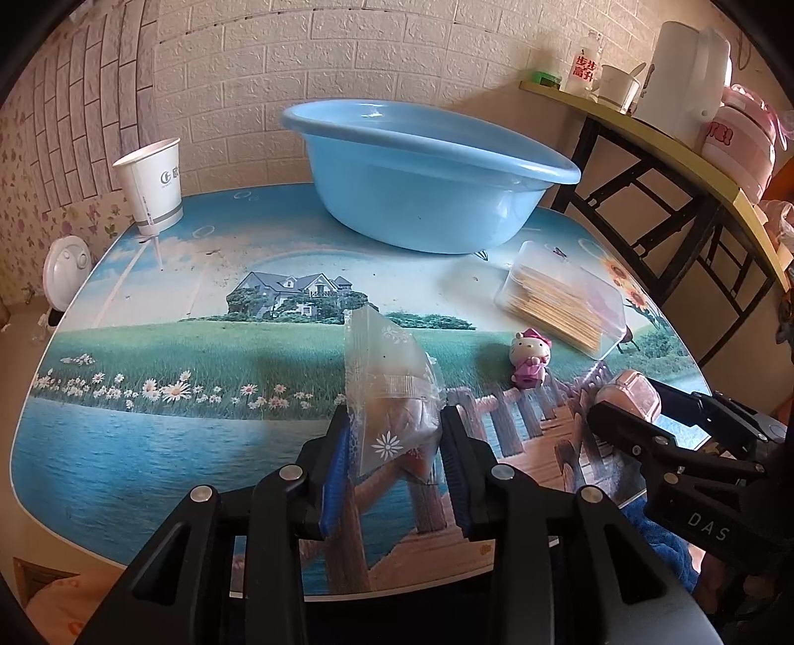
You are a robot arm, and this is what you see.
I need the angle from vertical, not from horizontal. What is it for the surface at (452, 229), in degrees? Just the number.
17
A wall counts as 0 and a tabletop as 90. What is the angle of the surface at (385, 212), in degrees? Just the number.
15
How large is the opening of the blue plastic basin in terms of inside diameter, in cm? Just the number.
24.1
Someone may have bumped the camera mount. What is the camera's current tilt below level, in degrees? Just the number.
45
